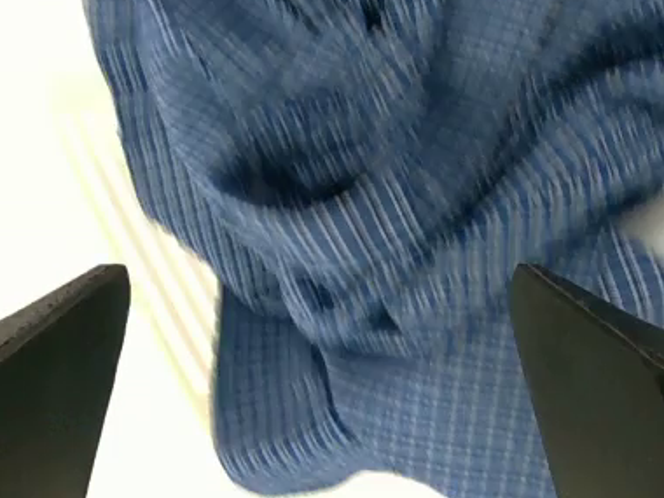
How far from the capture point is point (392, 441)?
0.931ft

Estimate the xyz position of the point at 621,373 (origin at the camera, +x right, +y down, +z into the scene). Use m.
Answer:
(0.041, 0.018, 0.099)

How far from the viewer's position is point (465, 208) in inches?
10.70

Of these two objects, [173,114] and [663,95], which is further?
[173,114]

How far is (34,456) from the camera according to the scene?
105 millimetres

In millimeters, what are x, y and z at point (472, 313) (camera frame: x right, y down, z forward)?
(55, 25, 272)

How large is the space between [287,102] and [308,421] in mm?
136

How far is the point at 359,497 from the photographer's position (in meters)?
0.408

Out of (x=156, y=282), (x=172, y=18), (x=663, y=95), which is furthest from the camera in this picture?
(x=156, y=282)

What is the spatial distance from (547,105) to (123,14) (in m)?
0.193

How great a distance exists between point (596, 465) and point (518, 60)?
18.3 centimetres

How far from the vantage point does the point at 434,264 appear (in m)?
0.273

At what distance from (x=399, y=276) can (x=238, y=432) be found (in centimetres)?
10.3

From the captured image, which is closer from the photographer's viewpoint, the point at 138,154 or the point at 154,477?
the point at 138,154

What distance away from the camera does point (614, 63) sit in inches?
10.09

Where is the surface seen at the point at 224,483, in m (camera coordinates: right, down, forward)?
(-0.068, 0.147, 0.444)

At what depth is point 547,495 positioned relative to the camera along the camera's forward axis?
0.270 metres

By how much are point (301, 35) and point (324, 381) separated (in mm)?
148

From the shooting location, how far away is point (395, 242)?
274 mm

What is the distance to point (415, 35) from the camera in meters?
0.255

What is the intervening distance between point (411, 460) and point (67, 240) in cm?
31.0

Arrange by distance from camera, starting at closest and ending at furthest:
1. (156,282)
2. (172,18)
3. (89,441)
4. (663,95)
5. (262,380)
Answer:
(89,441) < (663,95) < (172,18) < (262,380) < (156,282)

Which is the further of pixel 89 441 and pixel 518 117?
pixel 518 117
